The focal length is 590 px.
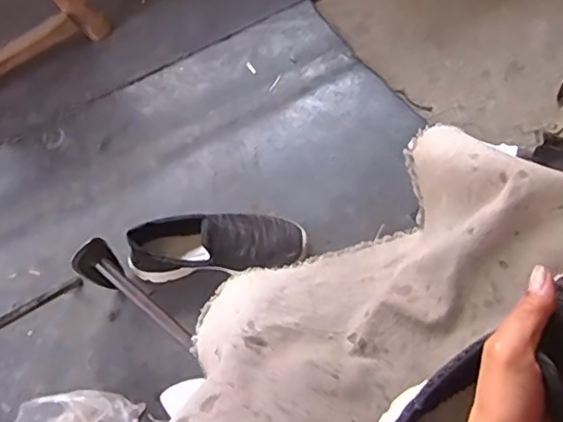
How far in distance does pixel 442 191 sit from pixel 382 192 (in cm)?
34.2

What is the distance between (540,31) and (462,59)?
144 millimetres

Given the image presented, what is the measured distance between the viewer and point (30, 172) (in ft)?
3.282

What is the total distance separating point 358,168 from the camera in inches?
36.15

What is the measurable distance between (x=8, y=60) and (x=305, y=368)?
2.851 feet

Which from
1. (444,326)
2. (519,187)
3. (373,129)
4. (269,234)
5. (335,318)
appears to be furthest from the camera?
(373,129)

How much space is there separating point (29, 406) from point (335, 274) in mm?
420

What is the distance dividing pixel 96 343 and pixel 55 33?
57.4 cm

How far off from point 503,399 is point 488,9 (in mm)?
874

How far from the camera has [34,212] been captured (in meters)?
0.969

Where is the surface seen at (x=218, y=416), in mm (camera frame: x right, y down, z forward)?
(-45, 147, 425)

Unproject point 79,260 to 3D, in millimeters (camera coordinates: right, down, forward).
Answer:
(-257, 64, 784)

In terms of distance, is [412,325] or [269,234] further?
[269,234]

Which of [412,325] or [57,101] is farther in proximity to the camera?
[57,101]

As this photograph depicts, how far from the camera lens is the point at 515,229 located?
0.449 m

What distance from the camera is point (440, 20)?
1034 millimetres

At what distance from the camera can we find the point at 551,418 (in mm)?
342

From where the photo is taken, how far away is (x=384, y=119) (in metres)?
0.957

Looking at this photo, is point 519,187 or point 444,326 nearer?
point 519,187

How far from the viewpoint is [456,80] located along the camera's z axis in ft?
3.226

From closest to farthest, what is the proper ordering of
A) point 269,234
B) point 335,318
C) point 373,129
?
point 335,318 → point 269,234 → point 373,129

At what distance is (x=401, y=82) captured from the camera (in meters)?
1.000

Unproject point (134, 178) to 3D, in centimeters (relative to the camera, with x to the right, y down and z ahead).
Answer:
(-23.5, -5.2, 98.0)
